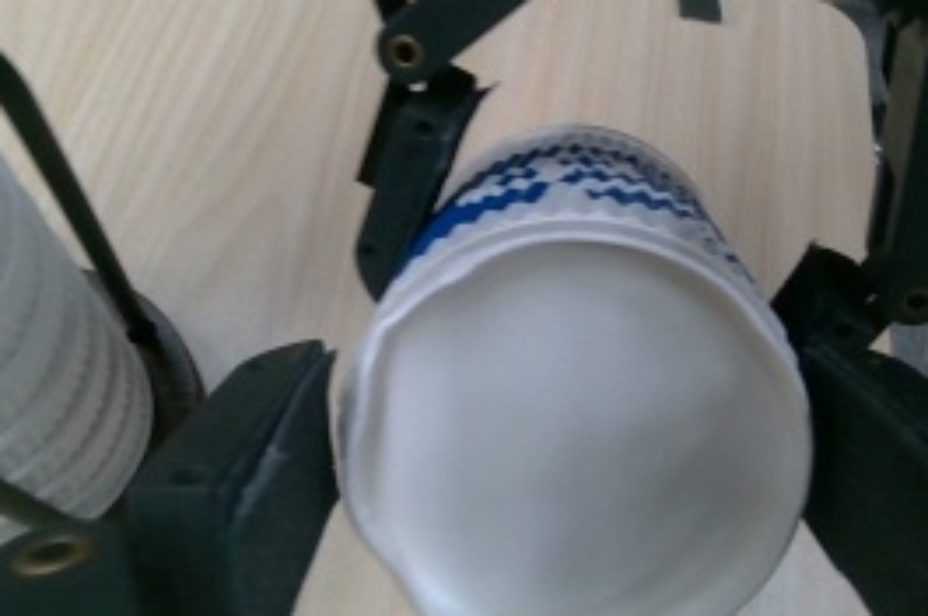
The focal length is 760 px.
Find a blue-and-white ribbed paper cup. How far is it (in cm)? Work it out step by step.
Location: (576, 411)
Edge pixels: (365, 538), (759, 290)
Size in the image = sqrt((759 - 365)^2 + (538 - 290)^2) = 466 px
Physical size ≈ 5.1 cm
Distance from the camera = focal length * physical size / size in the image = 760 * 5.1 / 466 = 8.3 cm
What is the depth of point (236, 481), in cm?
6.8
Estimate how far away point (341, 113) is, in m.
0.297
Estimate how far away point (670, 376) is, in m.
0.078
